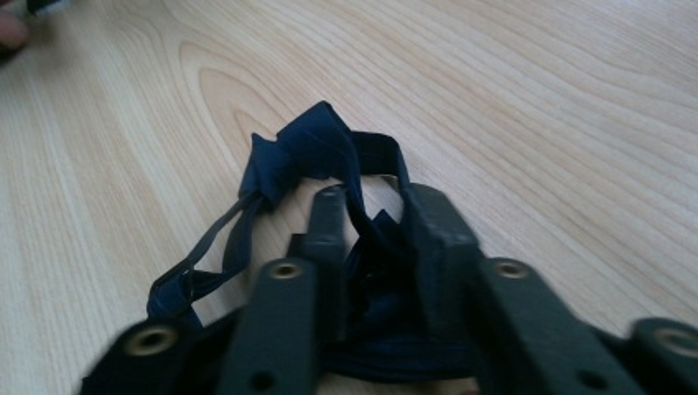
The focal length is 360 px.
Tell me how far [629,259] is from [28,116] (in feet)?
0.86

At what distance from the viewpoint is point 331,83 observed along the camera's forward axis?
0.515ft

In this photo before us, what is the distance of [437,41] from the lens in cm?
15.9

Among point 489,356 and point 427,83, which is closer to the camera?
point 489,356

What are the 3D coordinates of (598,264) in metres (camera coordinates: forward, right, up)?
(0.102, 0.072, -0.019)

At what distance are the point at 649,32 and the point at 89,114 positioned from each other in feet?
0.82

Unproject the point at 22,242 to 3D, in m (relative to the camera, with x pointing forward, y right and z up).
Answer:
(0.139, -0.128, -0.018)

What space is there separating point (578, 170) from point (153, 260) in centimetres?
14.9

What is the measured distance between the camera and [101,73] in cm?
18.8

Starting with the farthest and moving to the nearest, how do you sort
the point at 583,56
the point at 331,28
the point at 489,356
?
the point at 331,28 → the point at 583,56 → the point at 489,356

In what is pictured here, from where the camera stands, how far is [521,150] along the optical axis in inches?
4.92

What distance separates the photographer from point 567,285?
10.1cm

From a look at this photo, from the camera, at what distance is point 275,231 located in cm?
10.9

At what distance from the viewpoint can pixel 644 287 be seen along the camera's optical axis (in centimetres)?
9.8

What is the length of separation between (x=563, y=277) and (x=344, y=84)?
4.30 inches

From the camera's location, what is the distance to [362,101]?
0.487ft

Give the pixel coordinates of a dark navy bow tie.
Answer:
(303, 152)

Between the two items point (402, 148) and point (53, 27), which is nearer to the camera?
point (402, 148)
